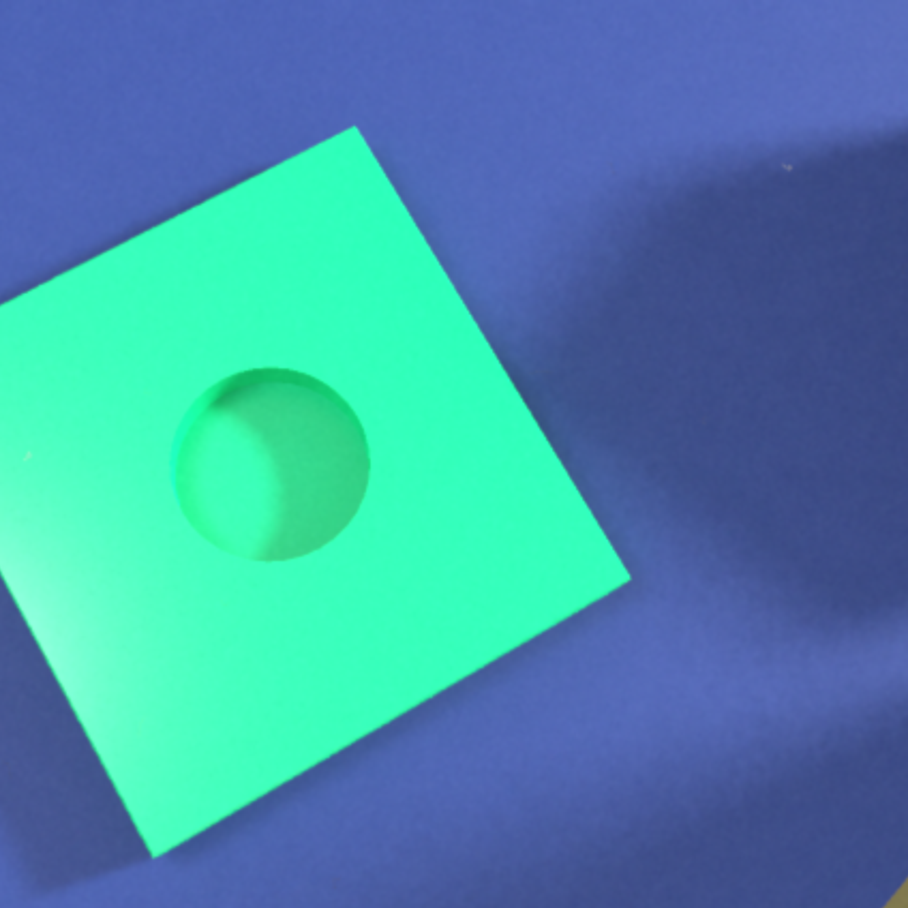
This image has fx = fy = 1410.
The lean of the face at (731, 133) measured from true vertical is 90 deg.
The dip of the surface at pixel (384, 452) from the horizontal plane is 0 deg.
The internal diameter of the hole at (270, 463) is 4.2 cm.
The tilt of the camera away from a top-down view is 15 deg.
